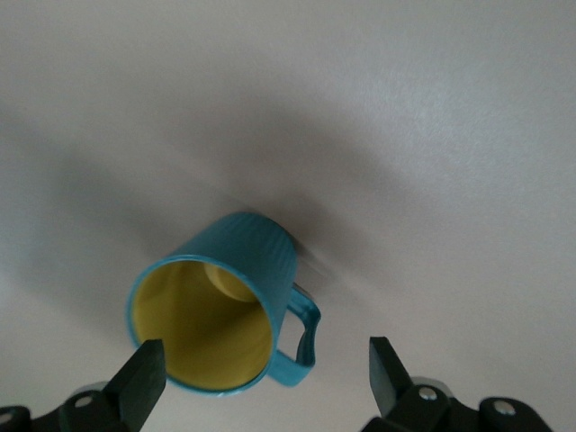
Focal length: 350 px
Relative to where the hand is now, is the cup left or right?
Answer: left
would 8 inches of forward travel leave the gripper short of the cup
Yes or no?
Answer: no
